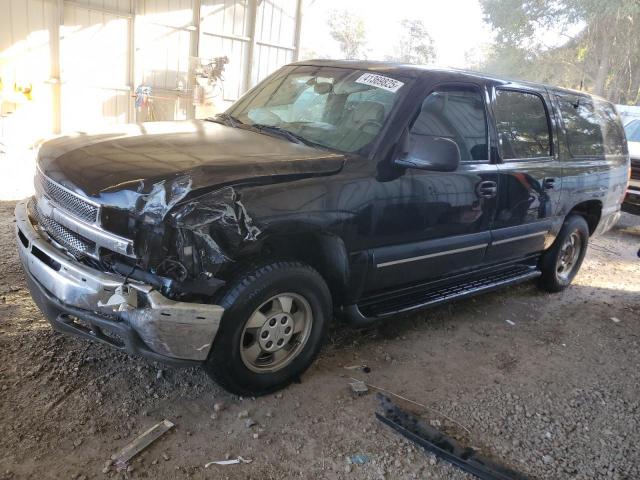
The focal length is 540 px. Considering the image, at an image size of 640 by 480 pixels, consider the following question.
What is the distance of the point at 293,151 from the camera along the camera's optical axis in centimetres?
320

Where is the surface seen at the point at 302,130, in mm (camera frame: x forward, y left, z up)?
(3604, 117, 729)

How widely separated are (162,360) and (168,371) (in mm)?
651

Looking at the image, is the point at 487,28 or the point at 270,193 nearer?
the point at 270,193

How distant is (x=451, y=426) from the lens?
3.05 meters

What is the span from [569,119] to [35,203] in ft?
14.4

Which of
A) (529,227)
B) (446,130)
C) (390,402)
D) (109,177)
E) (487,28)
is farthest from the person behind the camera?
(487,28)

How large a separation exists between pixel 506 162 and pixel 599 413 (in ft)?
6.06

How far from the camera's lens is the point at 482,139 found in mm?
3943

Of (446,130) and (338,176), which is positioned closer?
(338,176)

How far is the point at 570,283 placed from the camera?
18.9ft

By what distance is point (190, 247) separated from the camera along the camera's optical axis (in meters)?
2.51

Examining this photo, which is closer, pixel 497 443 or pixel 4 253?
pixel 497 443

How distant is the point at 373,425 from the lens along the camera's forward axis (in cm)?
297

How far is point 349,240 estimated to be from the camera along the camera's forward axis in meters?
3.18

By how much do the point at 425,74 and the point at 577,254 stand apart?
10.1 ft

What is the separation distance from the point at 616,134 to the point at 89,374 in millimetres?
5390

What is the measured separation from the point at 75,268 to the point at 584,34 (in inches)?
1179

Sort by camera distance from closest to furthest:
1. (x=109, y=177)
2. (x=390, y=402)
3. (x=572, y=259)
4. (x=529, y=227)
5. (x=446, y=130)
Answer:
(x=109, y=177), (x=390, y=402), (x=446, y=130), (x=529, y=227), (x=572, y=259)

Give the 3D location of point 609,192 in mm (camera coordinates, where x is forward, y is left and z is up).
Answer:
(5438, -2910, 477)

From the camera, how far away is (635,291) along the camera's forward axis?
19.2ft

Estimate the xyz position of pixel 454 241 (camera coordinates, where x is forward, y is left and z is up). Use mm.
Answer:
(3848, -957, -11)

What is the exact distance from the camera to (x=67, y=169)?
9.39 feet
